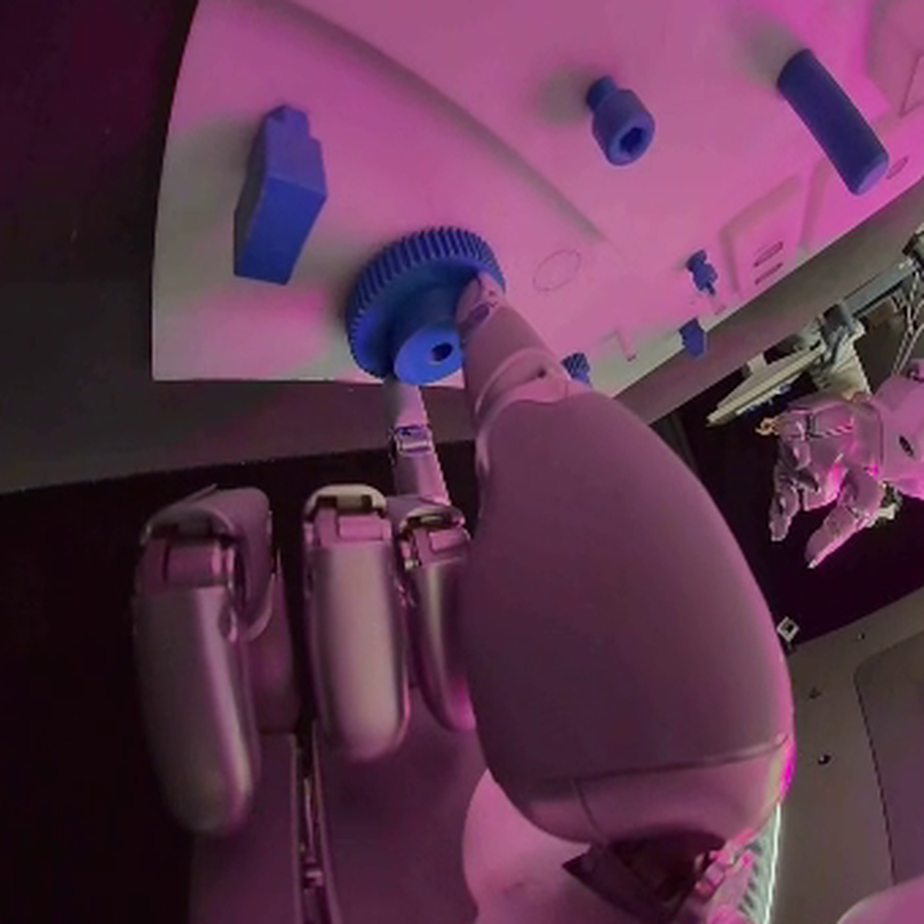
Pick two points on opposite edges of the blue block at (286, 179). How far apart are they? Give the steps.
Real size: about 3.0 cm
Opposite edges: (262, 280), (302, 113)
Size in the image = sqrt((302 - 262)^2 + (280 - 113)^2) = 172 px
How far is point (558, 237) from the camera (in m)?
0.133
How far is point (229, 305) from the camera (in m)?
0.093
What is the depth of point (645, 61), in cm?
6.5
